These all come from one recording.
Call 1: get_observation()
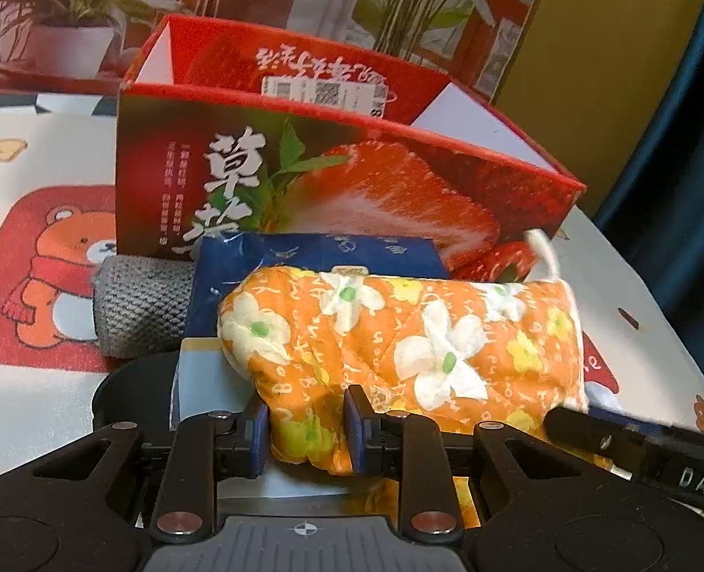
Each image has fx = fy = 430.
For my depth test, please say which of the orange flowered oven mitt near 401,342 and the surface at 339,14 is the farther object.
surface at 339,14
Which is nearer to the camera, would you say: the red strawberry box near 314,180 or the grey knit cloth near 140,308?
grey knit cloth
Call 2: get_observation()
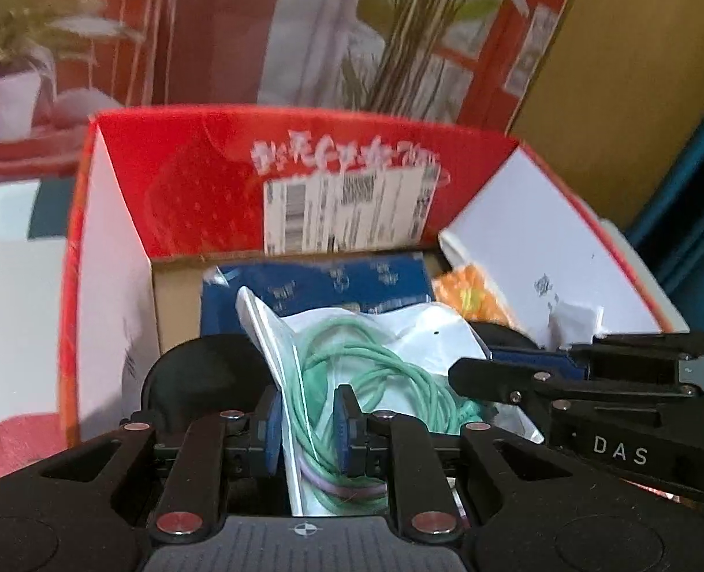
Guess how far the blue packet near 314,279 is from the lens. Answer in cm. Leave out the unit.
23.0
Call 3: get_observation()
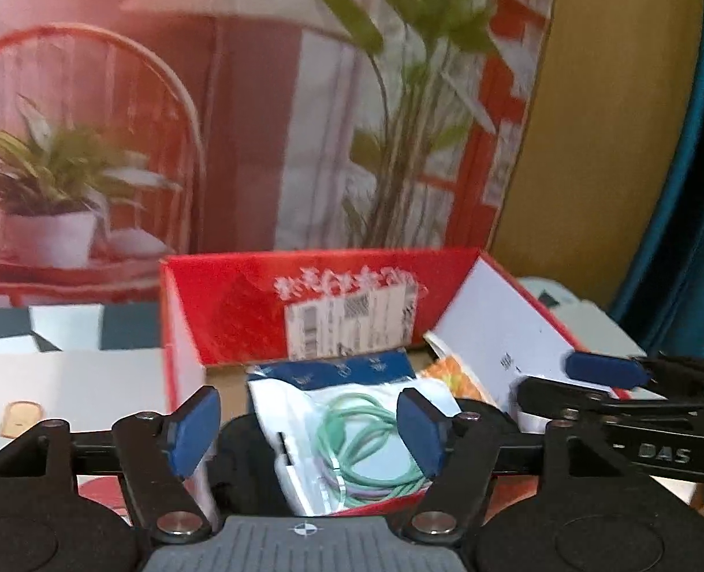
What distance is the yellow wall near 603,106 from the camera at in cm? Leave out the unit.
58.8
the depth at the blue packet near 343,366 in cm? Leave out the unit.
32.8
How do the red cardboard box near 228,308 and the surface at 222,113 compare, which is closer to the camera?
red cardboard box near 228,308
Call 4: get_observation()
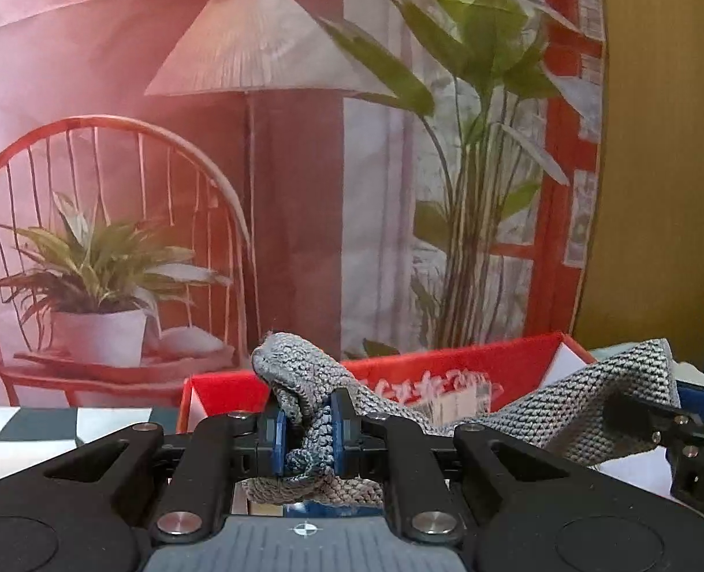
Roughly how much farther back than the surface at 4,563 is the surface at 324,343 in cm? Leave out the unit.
55.0
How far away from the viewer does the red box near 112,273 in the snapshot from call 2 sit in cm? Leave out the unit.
17.2
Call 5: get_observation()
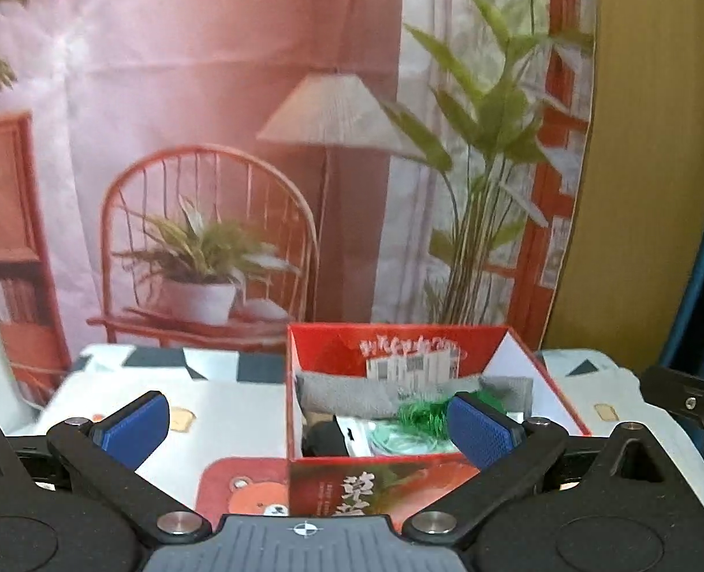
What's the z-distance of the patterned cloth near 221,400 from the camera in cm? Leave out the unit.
56.4
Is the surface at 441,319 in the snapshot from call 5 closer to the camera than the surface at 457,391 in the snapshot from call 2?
No.
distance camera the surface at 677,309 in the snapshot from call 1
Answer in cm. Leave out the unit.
49.2
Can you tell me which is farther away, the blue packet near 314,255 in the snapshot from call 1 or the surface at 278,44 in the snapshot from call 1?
surface at 278,44 in the snapshot from call 1
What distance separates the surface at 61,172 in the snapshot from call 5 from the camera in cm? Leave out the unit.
63.0
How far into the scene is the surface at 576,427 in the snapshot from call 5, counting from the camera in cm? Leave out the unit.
38.3
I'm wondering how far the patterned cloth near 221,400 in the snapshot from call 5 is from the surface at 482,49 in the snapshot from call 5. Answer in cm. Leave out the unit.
68.8
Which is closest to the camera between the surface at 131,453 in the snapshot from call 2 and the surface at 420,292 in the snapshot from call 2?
surface at 131,453 in the snapshot from call 2
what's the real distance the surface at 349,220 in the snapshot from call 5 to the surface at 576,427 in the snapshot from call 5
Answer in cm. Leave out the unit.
49.5
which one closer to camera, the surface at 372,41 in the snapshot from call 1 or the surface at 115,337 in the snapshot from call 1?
surface at 115,337 in the snapshot from call 1
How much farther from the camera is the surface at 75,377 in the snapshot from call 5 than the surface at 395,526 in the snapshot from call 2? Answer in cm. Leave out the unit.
49.2
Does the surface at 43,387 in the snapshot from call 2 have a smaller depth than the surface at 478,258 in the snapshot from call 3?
Yes.
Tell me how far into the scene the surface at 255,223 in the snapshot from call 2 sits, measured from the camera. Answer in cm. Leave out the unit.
27.7
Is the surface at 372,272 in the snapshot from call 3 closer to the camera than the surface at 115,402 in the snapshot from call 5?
Yes.
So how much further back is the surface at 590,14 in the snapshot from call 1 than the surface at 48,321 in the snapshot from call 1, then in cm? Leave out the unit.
35.9
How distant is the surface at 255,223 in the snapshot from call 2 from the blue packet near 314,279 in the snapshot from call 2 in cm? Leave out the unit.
7.4
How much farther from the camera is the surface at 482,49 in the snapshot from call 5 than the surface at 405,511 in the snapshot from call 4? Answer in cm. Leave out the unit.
56.5
